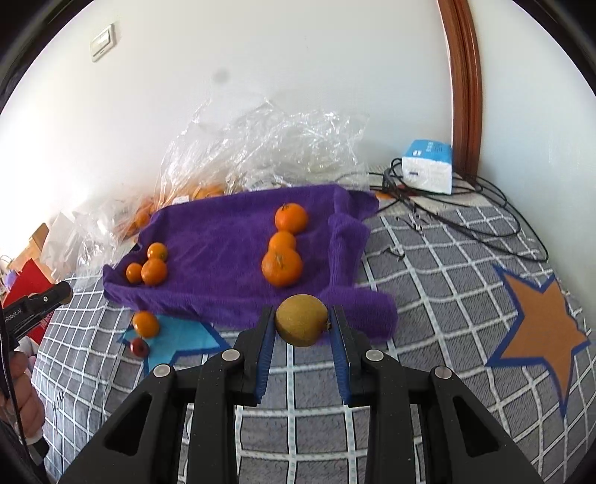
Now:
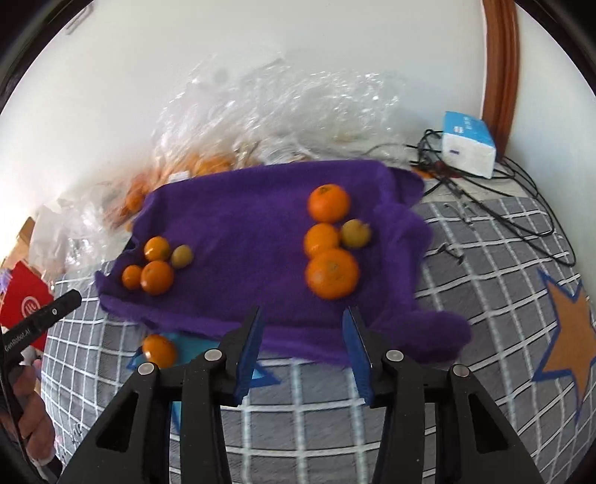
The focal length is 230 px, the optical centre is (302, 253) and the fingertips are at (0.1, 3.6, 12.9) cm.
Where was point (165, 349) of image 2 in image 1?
[150, 323]
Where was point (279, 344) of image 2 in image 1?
[238, 318]
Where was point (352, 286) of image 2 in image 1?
[296, 274]
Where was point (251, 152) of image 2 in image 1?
[238, 181]
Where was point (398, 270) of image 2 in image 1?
[334, 262]
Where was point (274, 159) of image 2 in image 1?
[256, 187]
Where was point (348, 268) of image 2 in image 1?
[294, 260]
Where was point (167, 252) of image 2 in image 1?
[165, 255]
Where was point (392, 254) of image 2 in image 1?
[331, 250]
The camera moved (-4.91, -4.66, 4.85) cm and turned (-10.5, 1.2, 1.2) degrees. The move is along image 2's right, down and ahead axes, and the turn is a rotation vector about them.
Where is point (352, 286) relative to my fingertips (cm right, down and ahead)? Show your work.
In image 1: (296, 274)
Lens distortion: small
Without the rotation = (296, 274) rotated by (10.5, -1.2, -1.2) degrees = (291, 232)
Disparity in x = 291 − 352 = -61 px
Pixels from centre = 291 − 302 = -11 px
Depth = (focal length × move right − pixels from centre × move ahead) ÷ disparity = (230 × (-4.91) − (-11) × 4.85) ÷ (-61) = (-1129.3 − (-53.35)) ÷ (-61) = -1075.95 ÷ (-61) = 17.6 cm
Right of the camera = (x − centre x) × depth ÷ focal length = (352 − 302) × 17.6 ÷ 230 = 3.8 cm
Down from the camera = (y − centre y) × depth ÷ focal length = (286 − 253) × 17.6 ÷ 230 = 2.5 cm
Offset = (right, down, depth) − fingertips = (3.8, 2.5, 17.6) − (0.1, 3.6, 12.9) = (3.7, -1.1, 4.7) cm
Between the fingers? no
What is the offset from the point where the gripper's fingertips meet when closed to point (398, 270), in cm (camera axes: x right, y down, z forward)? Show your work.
In image 1: (334, 262)
Lens distortion: too large to triangulate
Estimated depth ≈ 16.6 cm
Right of the camera ≈ 7.4 cm
Down from the camera ≈ 1.3 cm
Offset = (right, down, depth) − fingertips = (7.4, 1.3, 16.6) − (0.1, 3.6, 12.9) = (7.3, -2.3, 3.7) cm
Between the fingers? no
